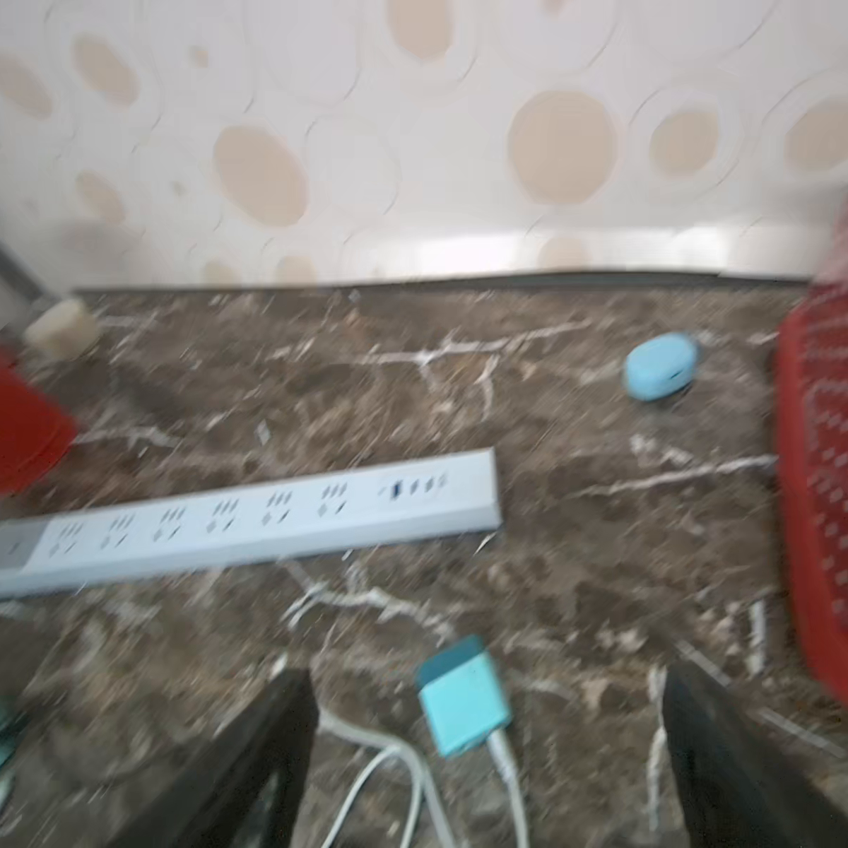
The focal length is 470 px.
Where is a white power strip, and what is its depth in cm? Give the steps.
Pixel: (417, 499)
Opposite edges: (208, 492), (219, 566)
Span in pixels = √((219 − 208)² + (566 − 492)²) = 75 px
Real span ≈ 5.2 cm
Depth = focal length × real span / span in pixels = 470 × 5.2 / 75 = 32.6 cm
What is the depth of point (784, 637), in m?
0.271
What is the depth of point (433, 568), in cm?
33.1
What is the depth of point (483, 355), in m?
0.448
